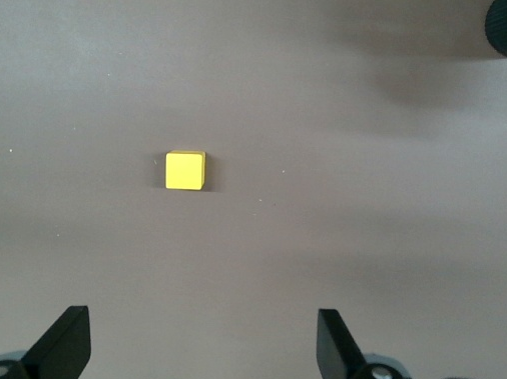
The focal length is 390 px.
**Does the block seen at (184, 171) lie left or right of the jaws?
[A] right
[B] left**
[B]

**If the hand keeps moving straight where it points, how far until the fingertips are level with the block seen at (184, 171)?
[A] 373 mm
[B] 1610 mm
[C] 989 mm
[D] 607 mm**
[A]

